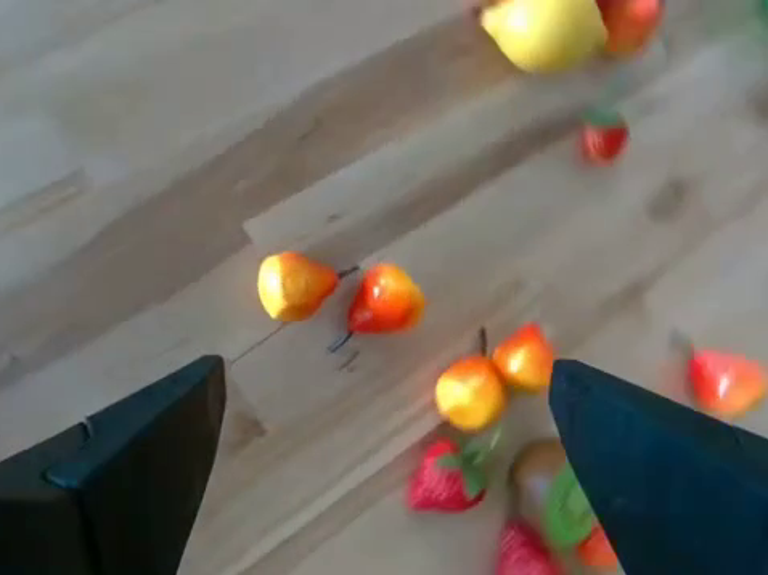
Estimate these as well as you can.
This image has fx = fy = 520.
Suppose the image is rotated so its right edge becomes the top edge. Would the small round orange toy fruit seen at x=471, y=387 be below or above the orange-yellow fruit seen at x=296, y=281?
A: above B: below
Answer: A
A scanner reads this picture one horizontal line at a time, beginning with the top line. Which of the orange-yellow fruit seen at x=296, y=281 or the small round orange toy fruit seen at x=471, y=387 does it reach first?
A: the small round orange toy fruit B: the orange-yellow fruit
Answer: B
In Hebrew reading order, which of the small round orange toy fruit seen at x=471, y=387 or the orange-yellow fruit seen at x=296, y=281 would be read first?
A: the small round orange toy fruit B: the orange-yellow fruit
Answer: A
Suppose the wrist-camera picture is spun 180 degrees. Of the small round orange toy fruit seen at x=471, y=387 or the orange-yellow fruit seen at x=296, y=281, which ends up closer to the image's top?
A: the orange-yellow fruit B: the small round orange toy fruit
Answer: B
